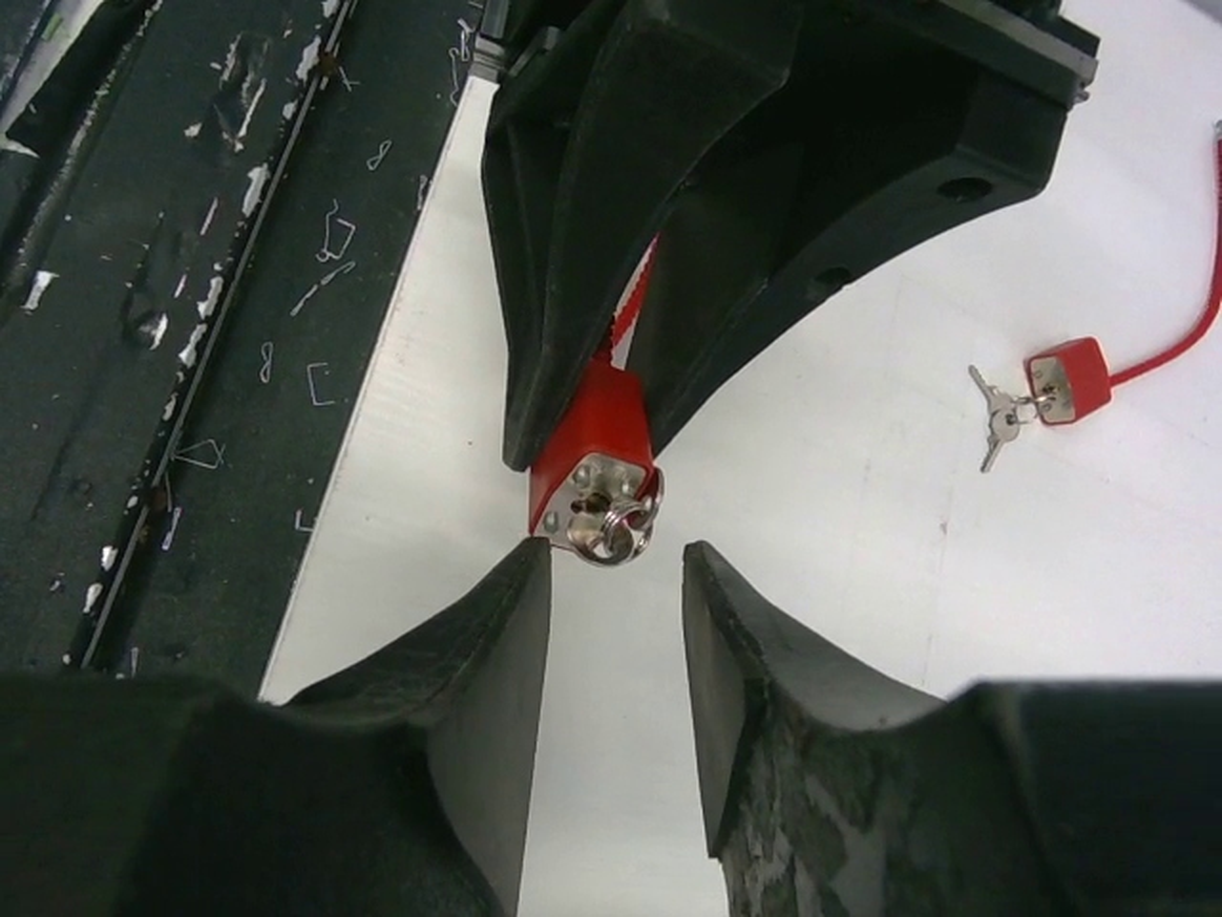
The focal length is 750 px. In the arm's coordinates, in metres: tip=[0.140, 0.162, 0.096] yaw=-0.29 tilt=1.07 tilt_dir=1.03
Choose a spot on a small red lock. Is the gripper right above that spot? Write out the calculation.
Small red lock: pixel (1072, 377)
Going straight down, the gripper lands at: (600, 561)
Offset right in the image ≈ 0.257 m
Offset up in the image ≈ 0.085 m
Image right, in the arm's axes = (cos(yaw), sin(yaw)) = (cos(-0.29), sin(-0.29)) = (0.958, -0.286)
Image up, in the arm's axes = (-sin(yaw), cos(yaw)) = (0.286, 0.958)
Move = offset right × image right + offset up × image up = 0.257 × (0.958, -0.286) + 0.085 × (0.286, 0.958) = (0.271, 0.008) m
Target = tip + move = (0.140, 0.162) + (0.271, 0.008) = (0.411, 0.170) m
Length of the move = √(0.271² + 0.008²) = 0.271 m
Lined up (within 0.02 m)? 0.271 ≥ 0.02, so no
